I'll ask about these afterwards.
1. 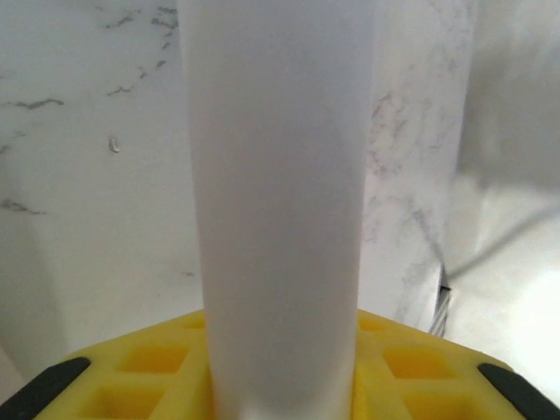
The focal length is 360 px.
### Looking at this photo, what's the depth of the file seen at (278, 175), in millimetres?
52 millimetres.

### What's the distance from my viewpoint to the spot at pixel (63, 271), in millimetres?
82 millimetres.

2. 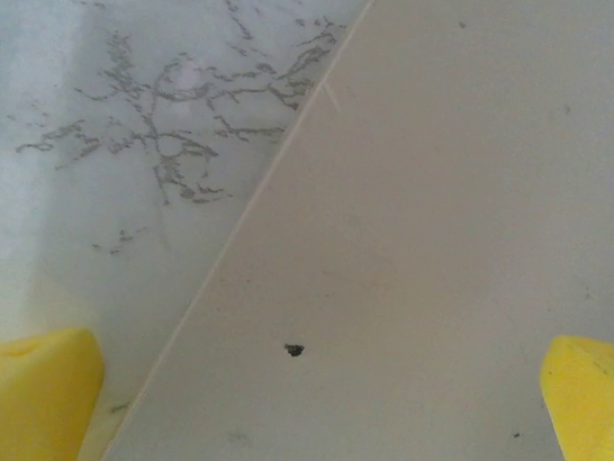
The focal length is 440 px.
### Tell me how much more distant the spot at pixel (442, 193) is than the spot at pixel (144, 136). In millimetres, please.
28 millimetres.

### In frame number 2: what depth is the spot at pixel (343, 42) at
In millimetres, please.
104 millimetres.

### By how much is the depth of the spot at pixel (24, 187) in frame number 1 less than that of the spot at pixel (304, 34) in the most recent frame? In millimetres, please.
28 millimetres.

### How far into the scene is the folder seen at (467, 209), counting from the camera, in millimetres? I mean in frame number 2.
124 millimetres.

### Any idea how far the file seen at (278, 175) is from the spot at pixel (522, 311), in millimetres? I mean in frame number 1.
531 millimetres.

